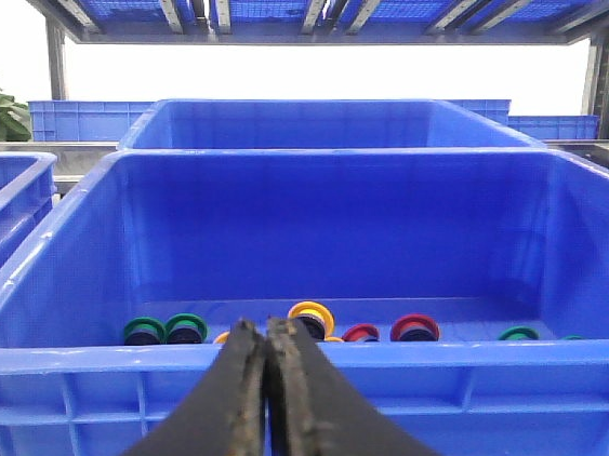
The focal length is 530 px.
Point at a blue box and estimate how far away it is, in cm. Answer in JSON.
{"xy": [189, 124], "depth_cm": 80.5}
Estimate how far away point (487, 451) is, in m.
0.239
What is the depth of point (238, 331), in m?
0.109
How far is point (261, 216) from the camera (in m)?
0.515
